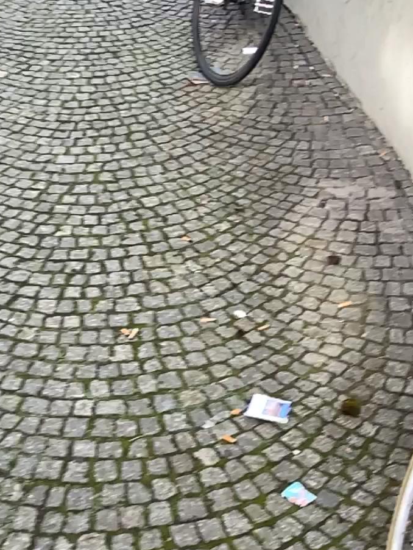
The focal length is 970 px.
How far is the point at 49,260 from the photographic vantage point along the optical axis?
295 cm

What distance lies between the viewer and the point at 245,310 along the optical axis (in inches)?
107

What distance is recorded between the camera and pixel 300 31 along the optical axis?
4379mm

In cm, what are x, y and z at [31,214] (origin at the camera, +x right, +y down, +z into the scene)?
(-58, -20, 318)

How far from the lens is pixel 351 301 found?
9.05 ft

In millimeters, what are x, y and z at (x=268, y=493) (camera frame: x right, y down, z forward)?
(136, 478, 2151)

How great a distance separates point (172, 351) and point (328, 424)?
470mm

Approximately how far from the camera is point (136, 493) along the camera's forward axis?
7.06 ft

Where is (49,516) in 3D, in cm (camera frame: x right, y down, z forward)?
(-34, 52, 209)

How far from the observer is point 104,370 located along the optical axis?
2.51m

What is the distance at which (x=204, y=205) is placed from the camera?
3.23 meters

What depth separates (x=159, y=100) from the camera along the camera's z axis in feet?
12.9

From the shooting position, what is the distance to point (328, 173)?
3.39m
